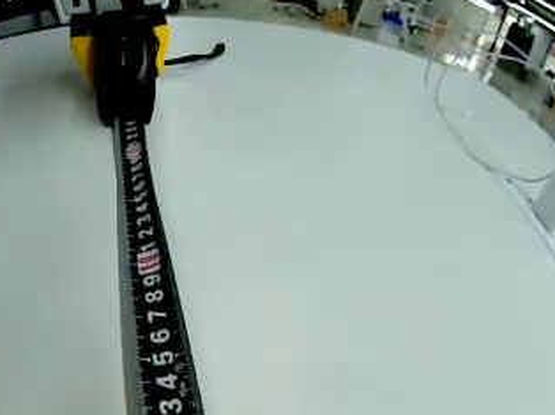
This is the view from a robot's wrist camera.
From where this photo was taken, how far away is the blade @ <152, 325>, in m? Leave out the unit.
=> 0.143
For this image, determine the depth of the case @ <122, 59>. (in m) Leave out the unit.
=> 0.239
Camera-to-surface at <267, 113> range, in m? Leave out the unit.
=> 0.326
